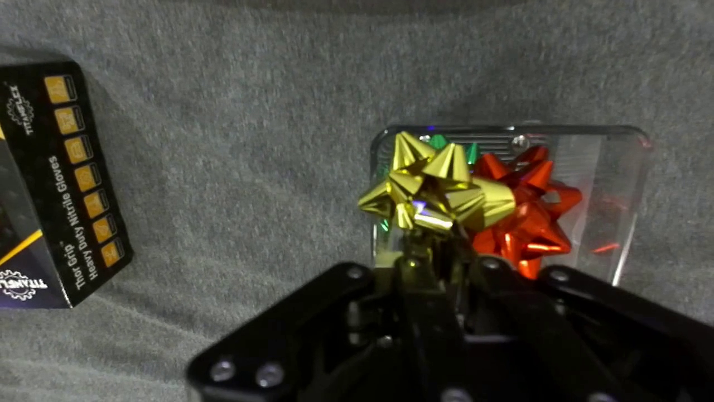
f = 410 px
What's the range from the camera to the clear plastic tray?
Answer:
I'd estimate 0.229 m.
